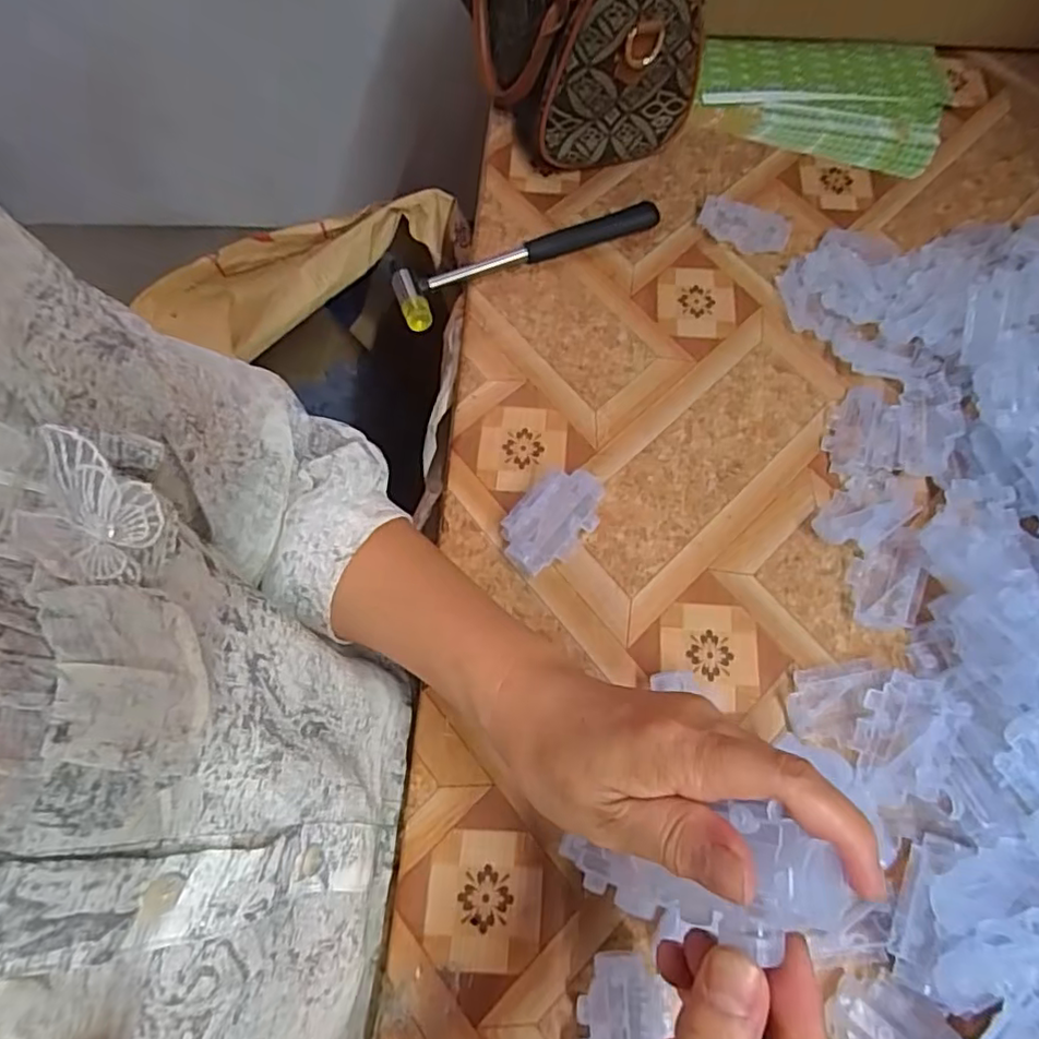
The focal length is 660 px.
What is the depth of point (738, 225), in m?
0.515
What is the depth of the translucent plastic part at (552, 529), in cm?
40.6
